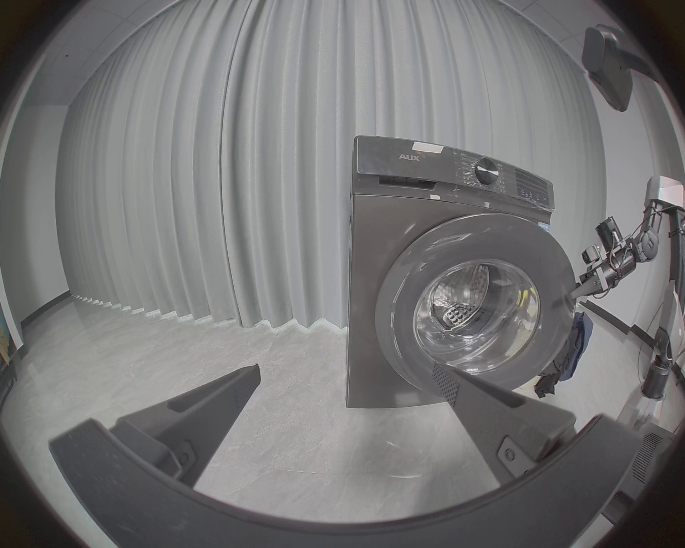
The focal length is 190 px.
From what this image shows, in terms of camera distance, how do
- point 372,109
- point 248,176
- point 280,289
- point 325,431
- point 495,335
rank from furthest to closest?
point 280,289, point 248,176, point 372,109, point 325,431, point 495,335

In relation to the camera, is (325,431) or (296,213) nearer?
(325,431)

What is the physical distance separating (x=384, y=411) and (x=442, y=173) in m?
0.77

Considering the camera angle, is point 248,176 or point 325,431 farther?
point 248,176

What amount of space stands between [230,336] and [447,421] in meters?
1.15

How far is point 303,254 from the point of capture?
3.021 ft

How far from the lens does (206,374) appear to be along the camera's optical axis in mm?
683

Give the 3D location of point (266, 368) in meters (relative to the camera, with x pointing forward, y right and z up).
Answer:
(0.780, -0.355, -0.444)

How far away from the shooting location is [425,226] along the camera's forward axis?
372 mm

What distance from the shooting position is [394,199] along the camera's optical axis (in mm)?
357

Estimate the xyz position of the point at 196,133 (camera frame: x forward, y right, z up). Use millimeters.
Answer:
(667, -762, 738)

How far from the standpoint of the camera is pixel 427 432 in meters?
0.49

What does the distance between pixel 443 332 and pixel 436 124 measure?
992mm

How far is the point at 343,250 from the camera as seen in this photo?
2.926 ft

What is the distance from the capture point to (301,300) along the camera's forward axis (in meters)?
1.00

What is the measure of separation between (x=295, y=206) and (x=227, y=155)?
0.43 m

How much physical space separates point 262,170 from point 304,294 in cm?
66.8

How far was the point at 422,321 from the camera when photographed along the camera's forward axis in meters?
0.46

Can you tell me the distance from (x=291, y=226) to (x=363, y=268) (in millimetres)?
601

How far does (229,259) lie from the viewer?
0.89 m

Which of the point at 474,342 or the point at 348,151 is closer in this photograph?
the point at 474,342

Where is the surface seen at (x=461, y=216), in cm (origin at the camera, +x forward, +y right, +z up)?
(35.8, 26.4, 12.7)

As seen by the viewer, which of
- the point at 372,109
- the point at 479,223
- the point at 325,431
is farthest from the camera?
the point at 372,109
